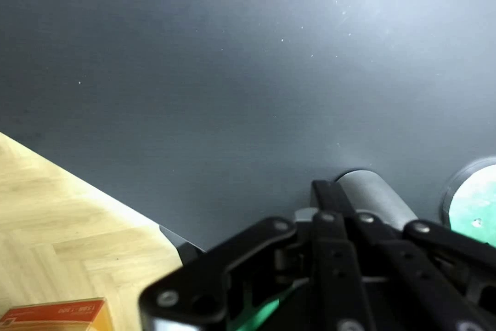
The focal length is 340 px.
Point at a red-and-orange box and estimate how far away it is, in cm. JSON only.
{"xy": [59, 315], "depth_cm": 143.2}
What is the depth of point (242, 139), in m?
0.499
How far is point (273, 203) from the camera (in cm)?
53.7
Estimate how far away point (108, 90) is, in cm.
46.6
